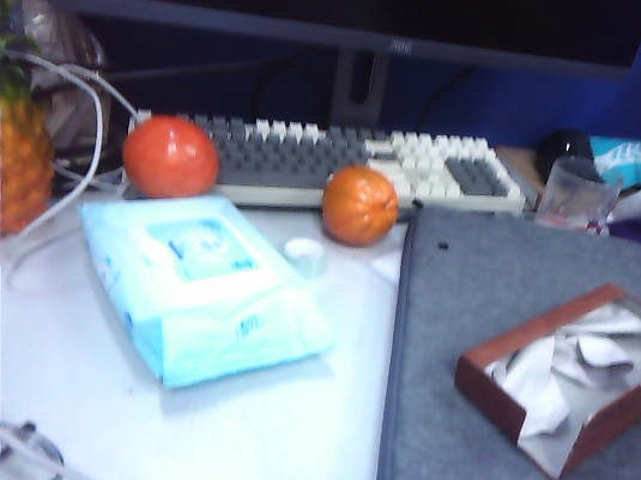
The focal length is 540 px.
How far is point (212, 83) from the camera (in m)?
0.648
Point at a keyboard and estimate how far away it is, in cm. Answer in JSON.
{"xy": [309, 158], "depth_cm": 60.0}
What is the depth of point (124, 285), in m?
0.370
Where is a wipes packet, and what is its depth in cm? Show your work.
Pixel: (198, 286)
Edge pixels: (110, 300), (285, 260)
Size in the image = sqrt((285 - 110)^2 + (300 - 260)^2) = 180 px
Actual size: about 12.4 cm
Distance from the camera = focal length * actual size / size in the image = 540 * 12.4 / 180 = 37.2 cm
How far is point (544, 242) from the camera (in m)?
0.553
